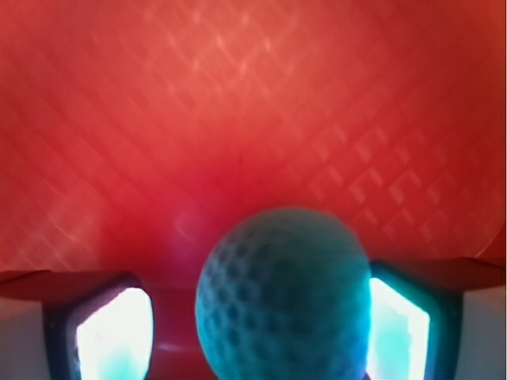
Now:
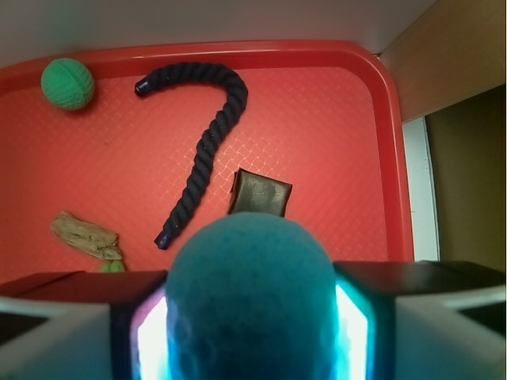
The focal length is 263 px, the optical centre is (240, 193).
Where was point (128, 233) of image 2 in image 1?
out of view
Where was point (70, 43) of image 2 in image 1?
out of view
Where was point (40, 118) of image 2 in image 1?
out of view
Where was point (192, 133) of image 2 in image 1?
out of view
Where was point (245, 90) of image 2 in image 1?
out of view
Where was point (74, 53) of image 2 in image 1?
out of view
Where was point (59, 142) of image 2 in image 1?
out of view
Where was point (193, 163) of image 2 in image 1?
out of view
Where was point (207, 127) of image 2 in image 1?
out of view
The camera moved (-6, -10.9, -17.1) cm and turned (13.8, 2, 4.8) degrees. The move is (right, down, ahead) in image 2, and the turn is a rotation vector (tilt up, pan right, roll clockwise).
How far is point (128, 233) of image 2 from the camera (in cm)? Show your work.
In image 1: out of view, so can't triangulate
Estimated depth ≈ 21.8 cm
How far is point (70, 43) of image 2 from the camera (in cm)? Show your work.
In image 1: out of view, so can't triangulate
Estimated depth ≈ 19.3 cm
